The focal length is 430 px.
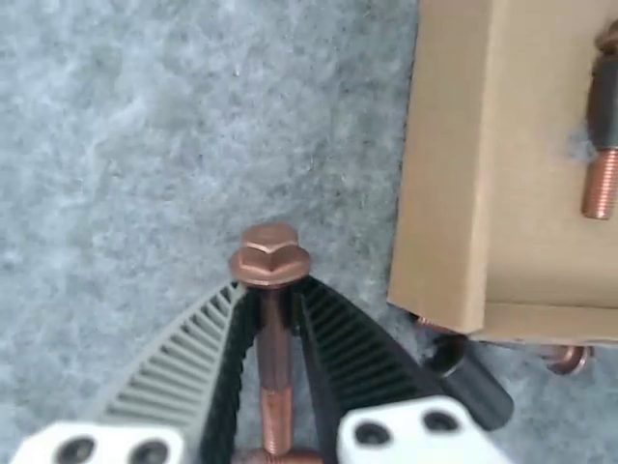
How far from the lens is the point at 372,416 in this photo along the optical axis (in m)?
0.076

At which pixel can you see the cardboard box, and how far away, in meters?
(454, 193), 0.122 meters

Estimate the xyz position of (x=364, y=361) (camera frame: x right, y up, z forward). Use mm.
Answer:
(12, -27, 92)

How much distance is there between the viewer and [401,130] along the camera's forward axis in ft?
0.509

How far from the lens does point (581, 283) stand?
0.590 feet

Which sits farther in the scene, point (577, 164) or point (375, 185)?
point (577, 164)

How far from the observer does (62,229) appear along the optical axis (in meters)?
0.127

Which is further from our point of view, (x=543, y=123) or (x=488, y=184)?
(x=543, y=123)

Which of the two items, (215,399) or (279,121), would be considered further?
(279,121)

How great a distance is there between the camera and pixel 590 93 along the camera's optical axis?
6.99 inches

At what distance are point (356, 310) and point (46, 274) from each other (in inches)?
3.52

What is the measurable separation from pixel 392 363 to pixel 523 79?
0.448ft

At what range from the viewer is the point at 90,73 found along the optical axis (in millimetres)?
130

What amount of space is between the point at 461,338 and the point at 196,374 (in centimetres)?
10.5

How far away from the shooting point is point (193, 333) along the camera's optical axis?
100 mm

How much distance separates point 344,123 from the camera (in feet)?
0.491

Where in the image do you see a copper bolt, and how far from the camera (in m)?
(271, 333), 0.120 m

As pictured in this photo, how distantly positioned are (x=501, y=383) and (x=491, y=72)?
0.381ft

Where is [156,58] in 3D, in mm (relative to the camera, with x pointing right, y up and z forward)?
(-46, 54, 135)
